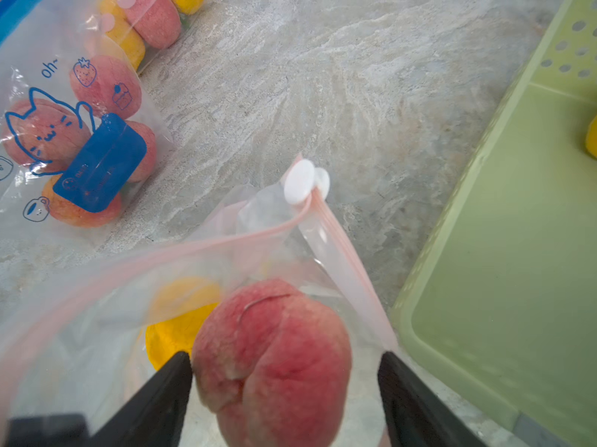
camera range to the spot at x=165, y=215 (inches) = 11.1
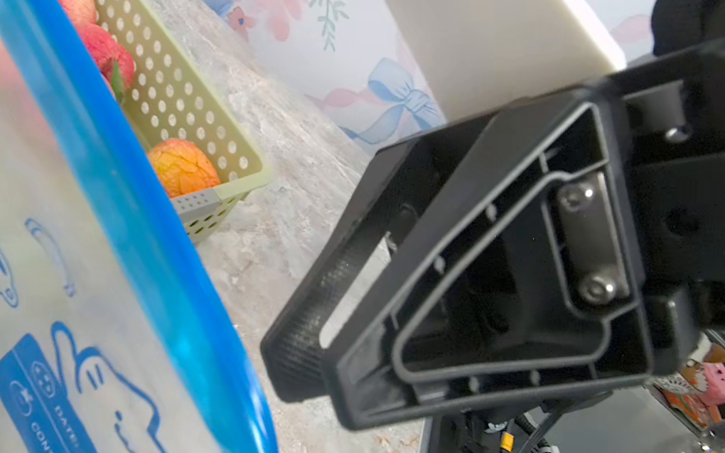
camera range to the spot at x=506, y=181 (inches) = 4.3
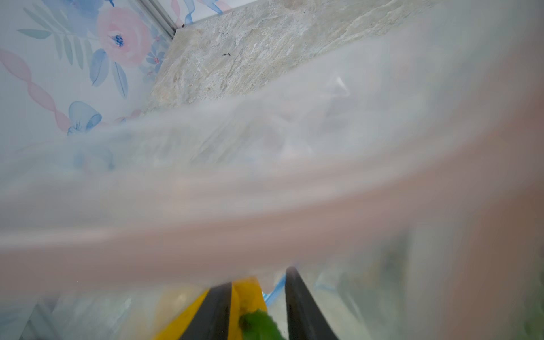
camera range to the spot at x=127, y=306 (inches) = 12.2
